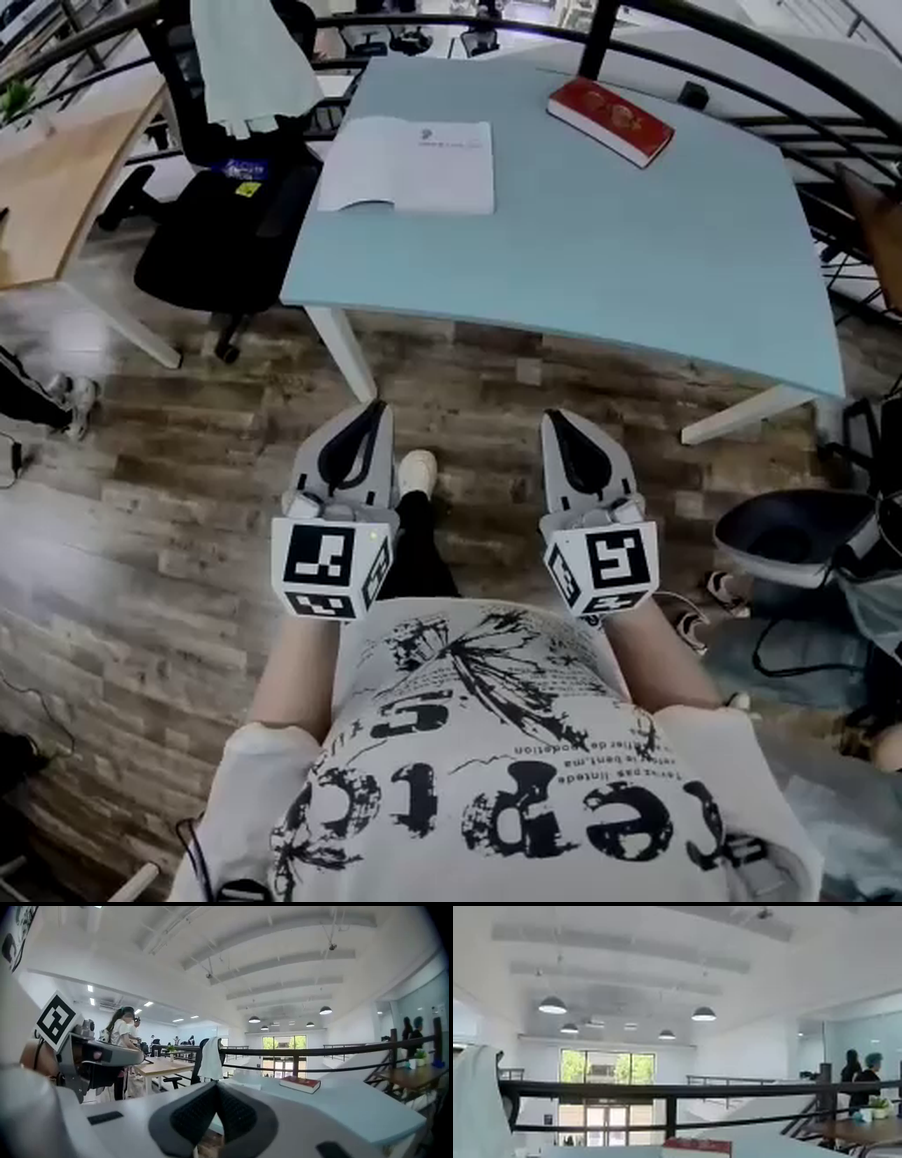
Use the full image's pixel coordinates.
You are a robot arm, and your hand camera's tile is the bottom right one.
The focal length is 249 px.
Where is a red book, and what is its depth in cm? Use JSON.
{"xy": [699, 1152], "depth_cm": 92.1}
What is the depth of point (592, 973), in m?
5.378
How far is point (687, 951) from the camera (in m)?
5.146
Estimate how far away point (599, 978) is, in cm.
546.6
